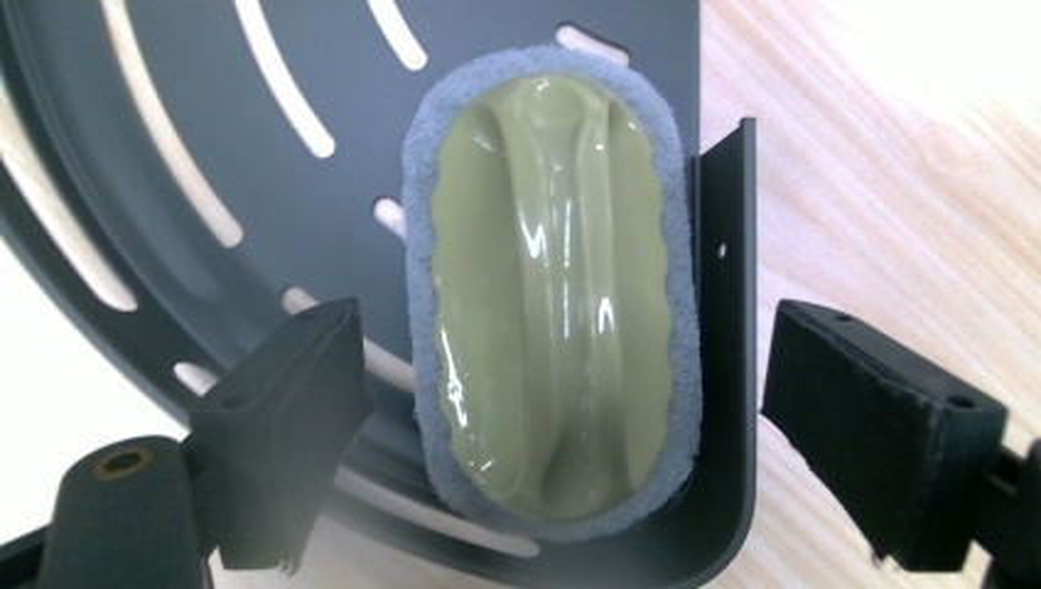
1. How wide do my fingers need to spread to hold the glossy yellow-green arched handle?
5.9 cm or so.
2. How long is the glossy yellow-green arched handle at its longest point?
It's about 10.7 cm long.
